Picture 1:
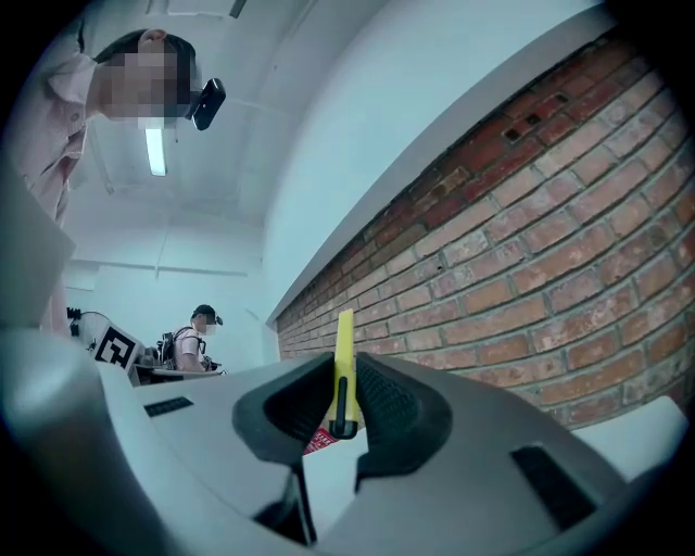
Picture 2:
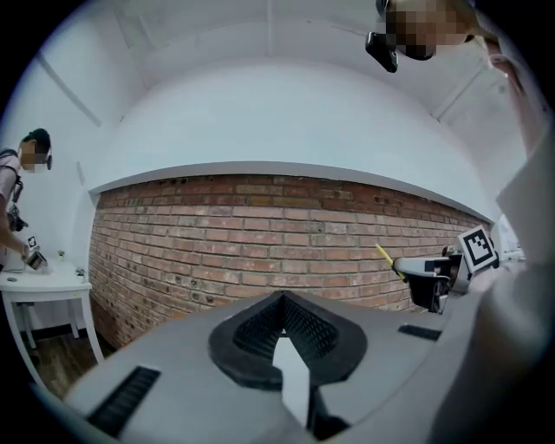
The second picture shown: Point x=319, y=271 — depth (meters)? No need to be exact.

0.5

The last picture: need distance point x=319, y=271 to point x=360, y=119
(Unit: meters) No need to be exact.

0.9

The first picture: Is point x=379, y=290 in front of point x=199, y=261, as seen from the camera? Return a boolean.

True

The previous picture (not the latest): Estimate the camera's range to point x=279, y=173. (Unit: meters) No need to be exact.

1.8

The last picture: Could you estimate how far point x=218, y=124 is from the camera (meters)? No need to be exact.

0.5

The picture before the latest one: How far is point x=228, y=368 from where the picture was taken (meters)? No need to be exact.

1.5

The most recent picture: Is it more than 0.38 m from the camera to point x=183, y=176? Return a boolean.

True

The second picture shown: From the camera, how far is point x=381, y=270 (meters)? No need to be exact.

0.5

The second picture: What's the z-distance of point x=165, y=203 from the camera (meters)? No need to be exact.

0.6

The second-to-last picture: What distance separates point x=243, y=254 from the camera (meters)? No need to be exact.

2.2

